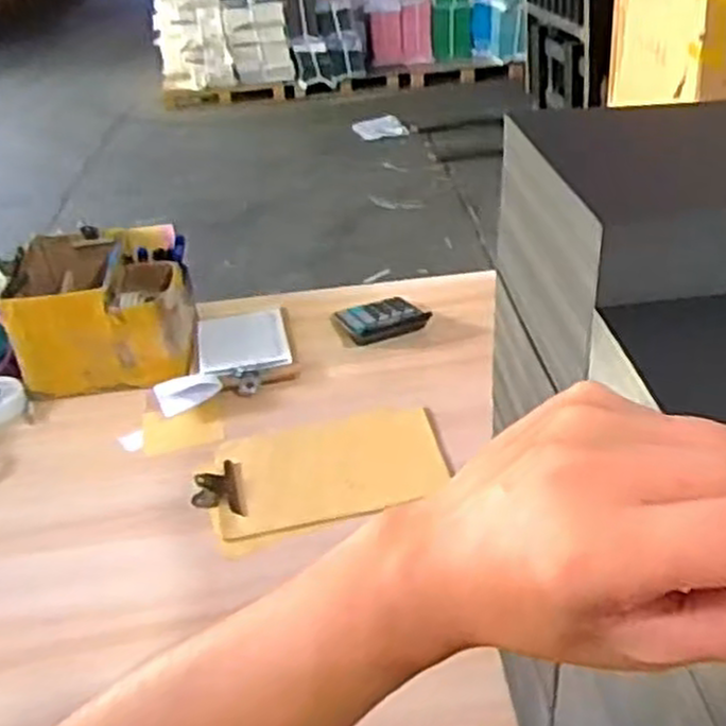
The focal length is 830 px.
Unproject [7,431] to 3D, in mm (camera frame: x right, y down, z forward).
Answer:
(-429, 83, 1069)

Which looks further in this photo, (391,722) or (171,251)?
(171,251)

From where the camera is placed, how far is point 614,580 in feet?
0.650

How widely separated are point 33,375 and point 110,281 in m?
0.159

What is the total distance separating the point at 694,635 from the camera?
222mm

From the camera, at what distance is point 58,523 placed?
3.056 ft

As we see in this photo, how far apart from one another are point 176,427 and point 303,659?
0.803 metres

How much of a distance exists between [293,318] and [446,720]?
2.171 ft

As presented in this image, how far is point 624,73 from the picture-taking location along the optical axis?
2.695 metres

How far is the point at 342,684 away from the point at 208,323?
1.021 meters

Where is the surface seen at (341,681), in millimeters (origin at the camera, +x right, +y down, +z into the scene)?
(-6, 104, 275)

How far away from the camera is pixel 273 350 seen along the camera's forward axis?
115.2cm

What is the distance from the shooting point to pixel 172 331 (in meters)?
1.124

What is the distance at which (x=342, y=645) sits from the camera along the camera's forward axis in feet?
0.893

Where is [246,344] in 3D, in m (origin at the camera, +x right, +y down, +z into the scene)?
(-0.156, -0.026, 1.169)

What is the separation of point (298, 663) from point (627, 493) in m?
0.129

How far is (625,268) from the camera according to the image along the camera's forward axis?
1.275 ft

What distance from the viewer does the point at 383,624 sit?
10.65 inches

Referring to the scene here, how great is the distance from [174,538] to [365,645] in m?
0.671
